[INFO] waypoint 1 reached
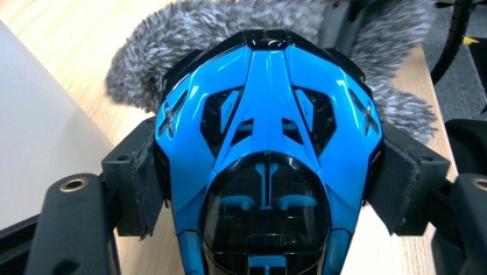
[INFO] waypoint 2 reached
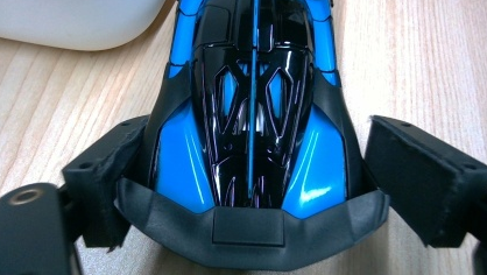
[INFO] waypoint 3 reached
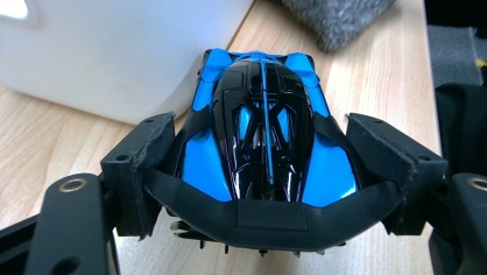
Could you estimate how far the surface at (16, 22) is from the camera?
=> Approx. 0.117 m
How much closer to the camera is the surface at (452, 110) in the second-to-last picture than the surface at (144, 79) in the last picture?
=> 0.032 m
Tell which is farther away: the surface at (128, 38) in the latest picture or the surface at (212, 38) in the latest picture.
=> The surface at (212, 38) in the latest picture
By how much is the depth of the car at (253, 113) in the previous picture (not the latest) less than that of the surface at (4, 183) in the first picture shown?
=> 0.044 m
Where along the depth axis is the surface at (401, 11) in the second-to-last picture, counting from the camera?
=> Approx. 0.137 m
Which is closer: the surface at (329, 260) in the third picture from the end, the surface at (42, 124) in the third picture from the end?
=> The surface at (329, 260) in the third picture from the end
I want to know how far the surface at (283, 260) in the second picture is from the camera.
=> Approx. 0.054 m
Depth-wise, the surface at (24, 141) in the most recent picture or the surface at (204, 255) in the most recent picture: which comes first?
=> The surface at (204, 255) in the most recent picture
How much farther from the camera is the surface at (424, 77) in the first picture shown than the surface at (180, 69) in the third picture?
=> 0.063 m
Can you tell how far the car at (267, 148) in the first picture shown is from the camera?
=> Approx. 0.074 m
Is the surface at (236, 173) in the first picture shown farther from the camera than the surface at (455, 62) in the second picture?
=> No
